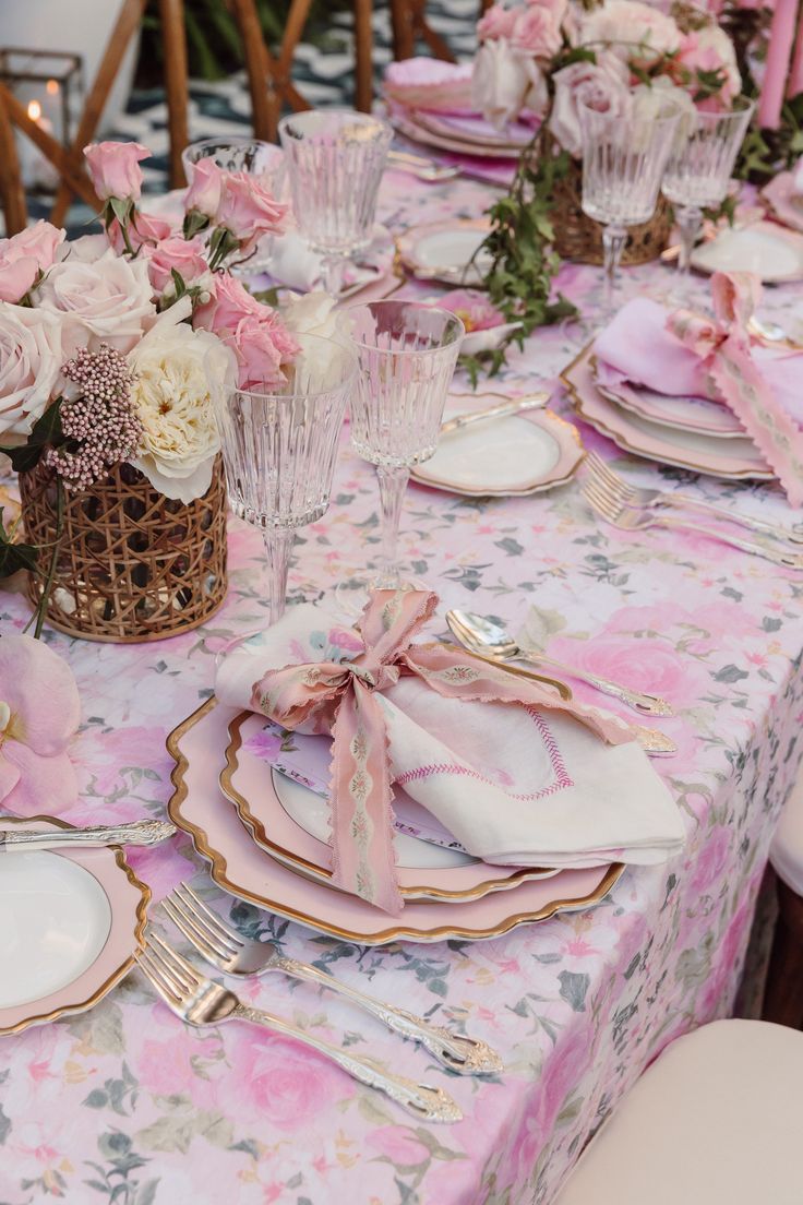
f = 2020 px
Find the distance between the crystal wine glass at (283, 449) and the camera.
Somewhere near 124.6 centimeters.
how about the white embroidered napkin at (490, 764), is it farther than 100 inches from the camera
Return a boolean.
False
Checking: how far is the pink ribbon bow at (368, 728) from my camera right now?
About 117.6 centimeters.
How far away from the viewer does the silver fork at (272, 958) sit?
Approximately 111.0 centimeters.
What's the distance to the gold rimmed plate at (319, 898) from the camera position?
113.6 centimeters, roughly.
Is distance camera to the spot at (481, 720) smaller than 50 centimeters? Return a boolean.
False
